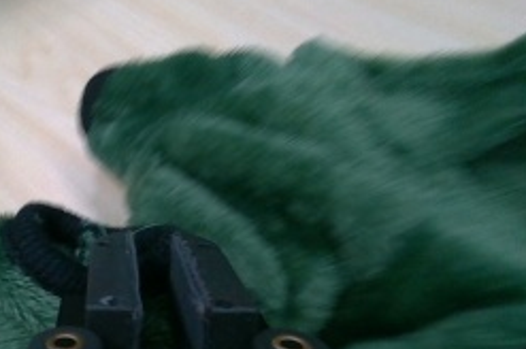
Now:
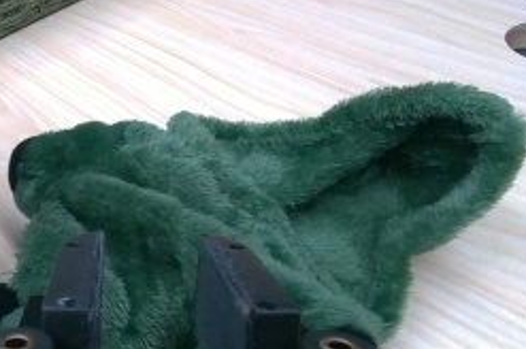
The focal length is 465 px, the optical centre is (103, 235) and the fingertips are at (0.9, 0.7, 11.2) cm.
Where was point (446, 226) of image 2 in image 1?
out of view
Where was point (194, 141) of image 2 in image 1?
[336, 79]
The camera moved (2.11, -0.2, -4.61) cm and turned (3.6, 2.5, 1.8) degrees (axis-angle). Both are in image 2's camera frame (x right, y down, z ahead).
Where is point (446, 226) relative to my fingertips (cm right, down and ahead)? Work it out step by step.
In image 1: out of view, so can't triangulate
Depth ≈ 16.8 cm
Right of the camera = (x - centre x) * depth / focal length = (446 - 103) * 16.8 / 465 = 12.4 cm
Down from the camera = (y - centre y) * depth / focal length = (226 - 235) * 16.8 / 465 = -0.3 cm
Offset = (right, down, depth) - fingertips = (12.4, -0.3, 16.8) - (0.9, 0.7, 11.2) = (11.5, -1.0, 5.6) cm
Between the fingers? no
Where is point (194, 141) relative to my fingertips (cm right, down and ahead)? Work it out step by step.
In image 1: (336, 79)
Lens distortion: small
Corrected for the turn = (336, 79) rotated by (-3.6, -2.5, -1.8) degrees = (303, 107)
Parallax in x = 303 - 194 = 109 px
Pixels from centre = 303 - 103 = 200 px
Depth = (focal length * move right - pixels from centre * move ahead) / parallax = (465 * 2.11 - 200 * (-4.61)) / 109 = (981.15 - (-922)) / 109 = 1903.15 / 109 = 17.5 cm
Right of the camera = (x - centre x) * depth / focal length = (194 - 103) * 17.5 / 465 = 3.4 cm
Down from the camera = (y - centre y) * depth / focal length = (141 - 235) * 17.5 / 465 = -3.5 cm
Offset = (right, down, depth) - fingertips = (3.4, -3.5, 17.5) - (0.9, 0.7, 11.2) = (2.5, -4.2, 6.3) cm
Between the fingers? no
